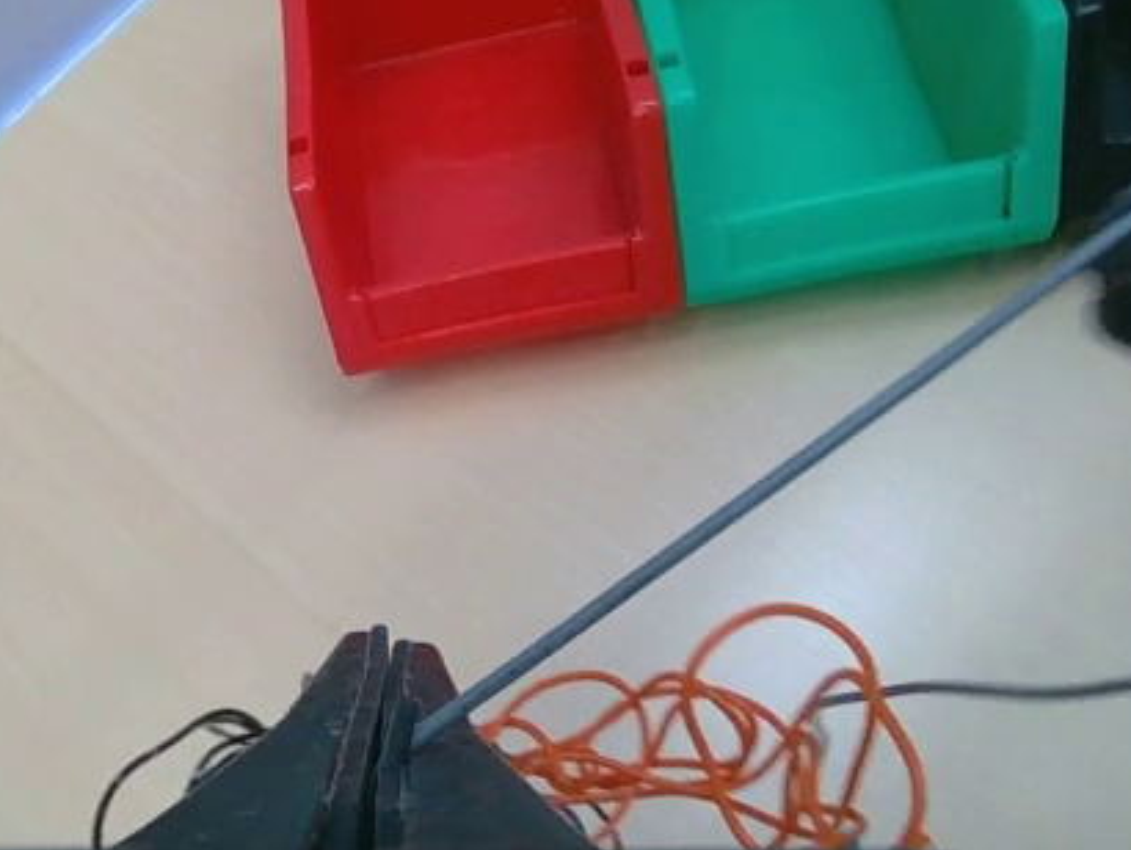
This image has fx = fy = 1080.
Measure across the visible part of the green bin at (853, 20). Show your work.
True size ≈ 11.8 cm
Opposite edges: (664, 82), (1062, 6)
Size in pixels = √((1062 - 664)² + (82 - 6)²) = 405 px
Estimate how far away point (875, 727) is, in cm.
32.5
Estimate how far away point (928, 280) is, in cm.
37.9
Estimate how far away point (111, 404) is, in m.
0.42
